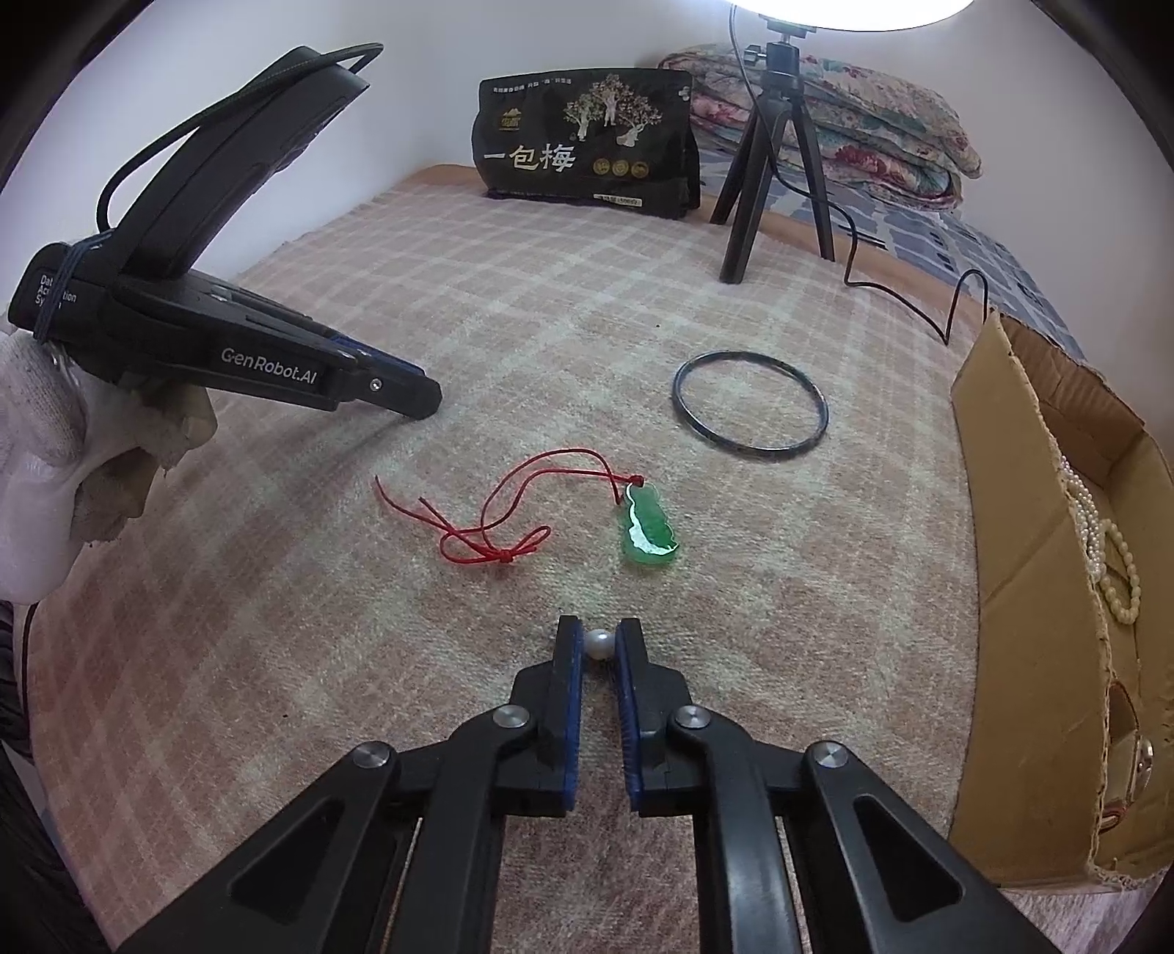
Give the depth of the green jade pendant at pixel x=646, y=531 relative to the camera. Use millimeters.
144 millimeters.

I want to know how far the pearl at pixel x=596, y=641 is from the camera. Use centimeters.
12.0 centimeters.

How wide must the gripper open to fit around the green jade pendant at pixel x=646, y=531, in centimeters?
1.5 centimeters.

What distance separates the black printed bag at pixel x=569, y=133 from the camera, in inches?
12.6 inches.

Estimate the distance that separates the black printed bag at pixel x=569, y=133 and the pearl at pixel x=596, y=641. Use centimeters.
44.2 centimeters.

